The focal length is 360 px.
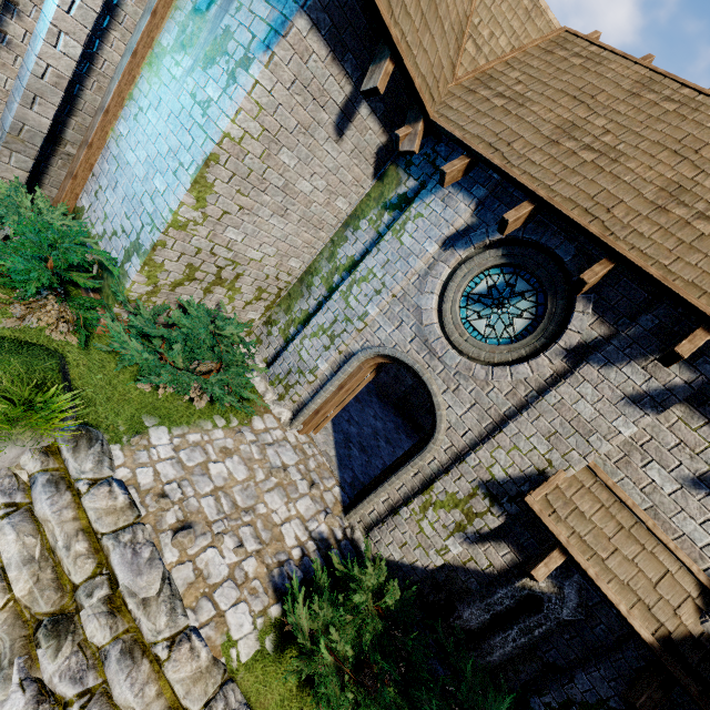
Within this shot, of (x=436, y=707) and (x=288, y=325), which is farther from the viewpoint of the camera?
(x=288, y=325)

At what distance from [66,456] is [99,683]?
8.04 ft

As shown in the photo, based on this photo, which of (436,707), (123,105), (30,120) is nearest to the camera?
(436,707)

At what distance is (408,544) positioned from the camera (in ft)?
19.3

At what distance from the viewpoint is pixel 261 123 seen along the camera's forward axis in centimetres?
495

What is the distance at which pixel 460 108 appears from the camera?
5.99m

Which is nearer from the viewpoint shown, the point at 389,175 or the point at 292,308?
the point at 389,175

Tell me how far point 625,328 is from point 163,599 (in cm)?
658

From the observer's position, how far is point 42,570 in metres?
3.84

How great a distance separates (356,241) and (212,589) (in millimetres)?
6120

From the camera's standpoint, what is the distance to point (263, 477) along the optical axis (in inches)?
237

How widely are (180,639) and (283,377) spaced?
4.48 meters

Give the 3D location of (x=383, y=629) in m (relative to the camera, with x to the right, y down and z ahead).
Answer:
(0.37, 3.62, 4.68)

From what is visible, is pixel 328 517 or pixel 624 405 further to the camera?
pixel 328 517

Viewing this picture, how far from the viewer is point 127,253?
224 inches

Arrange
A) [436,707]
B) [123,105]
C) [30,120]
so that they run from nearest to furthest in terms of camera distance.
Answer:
1. [436,707]
2. [30,120]
3. [123,105]

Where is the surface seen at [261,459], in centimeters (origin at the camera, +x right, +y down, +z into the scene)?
(-165, 185, 626)

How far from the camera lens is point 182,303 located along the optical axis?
619cm

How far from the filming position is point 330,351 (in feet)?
22.8

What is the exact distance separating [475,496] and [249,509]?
348cm

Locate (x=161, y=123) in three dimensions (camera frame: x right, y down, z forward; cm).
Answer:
(-299, -357, 548)

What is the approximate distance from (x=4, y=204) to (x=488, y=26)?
28.5ft

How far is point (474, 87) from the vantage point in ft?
20.4
